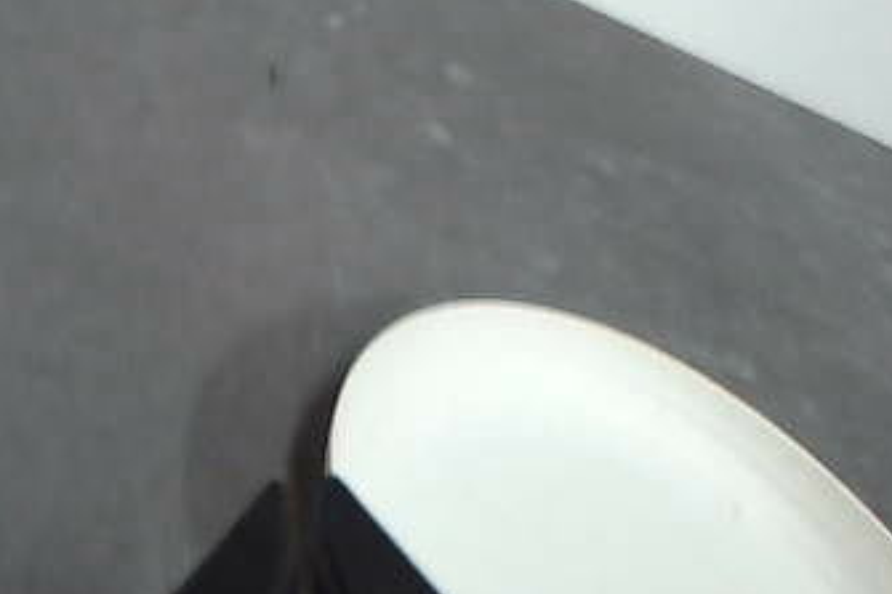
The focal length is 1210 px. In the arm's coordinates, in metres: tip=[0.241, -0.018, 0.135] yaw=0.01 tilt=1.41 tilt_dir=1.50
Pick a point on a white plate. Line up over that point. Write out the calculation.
White plate: at (645, 550)
Going straight down, the gripper lands: below the image
Gap right in the image ≈ 0.158 m
Gap up in the image ≈ 0.157 m
Image right, in the arm's axes = (cos(yaw), sin(yaw)) = (cos(0.01), sin(0.01)) = (1.000, 0.010)
Image up, in the arm's axes = (-sin(yaw), cos(yaw)) = (-0.010, 1.000)
Move = gap right · image right + gap up · image up = 0.158 · (1.000, 0.010) + 0.157 · (-0.010, 1.000) = (0.156, 0.159) m
Target = tip + move = (0.241, -0.018) + (0.156, 0.159) = (0.397, 0.141) m
Distance to move = √(0.156² + 0.159²) = 0.223 m
Lined up before moving (within 0.02 m)? 0.223 ≥ 0.02, so no
